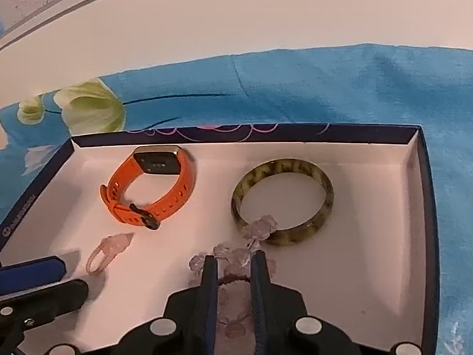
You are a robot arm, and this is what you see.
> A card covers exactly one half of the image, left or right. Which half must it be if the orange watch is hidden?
Left
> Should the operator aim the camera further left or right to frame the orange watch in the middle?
Left
